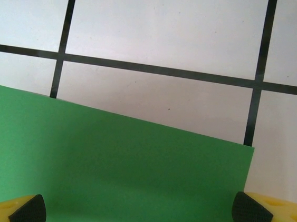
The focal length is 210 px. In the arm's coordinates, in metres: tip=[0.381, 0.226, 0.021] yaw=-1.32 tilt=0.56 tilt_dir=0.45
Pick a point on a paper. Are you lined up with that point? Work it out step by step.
Paper: pixel (113, 173)
Where the gripper would land: (141, 200)
Offset right in the image ≈ -0.013 m
Offset up in the image ≈ 0.014 m
Image right, in the arm's axes = (cos(yaw), sin(yaw)) = (cos(-1.32), sin(-1.32)) = (0.248, -0.969)
Image up, in the arm's axes = (-sin(yaw), cos(yaw)) = (0.969, 0.248)
Move = offset right * image right + offset up * image up = -0.013 * (0.248, -0.969) + 0.014 * (0.969, 0.248) = (0.010, 0.016) m
Goal = tip + move = (0.381, 0.226) + (0.010, 0.016) = (0.391, 0.242) m
Distance to move = sqrt(0.010^2 + 0.016^2) = 0.019 m
Lined up (within 0.02 m)? 0.019 < 0.02, so yes
